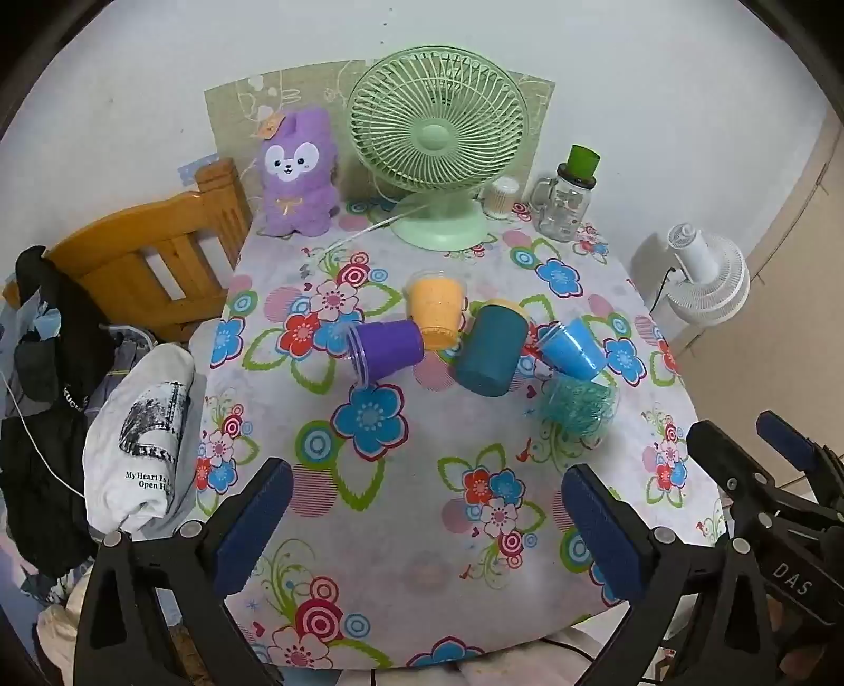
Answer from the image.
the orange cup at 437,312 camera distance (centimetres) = 36.8
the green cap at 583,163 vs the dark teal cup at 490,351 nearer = dark teal cup
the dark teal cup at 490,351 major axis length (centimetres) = 11.0
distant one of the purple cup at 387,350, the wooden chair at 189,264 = wooden chair
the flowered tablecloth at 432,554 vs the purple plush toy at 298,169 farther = purple plush toy
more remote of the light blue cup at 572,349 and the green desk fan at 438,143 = light blue cup
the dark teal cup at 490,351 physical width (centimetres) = 7.0
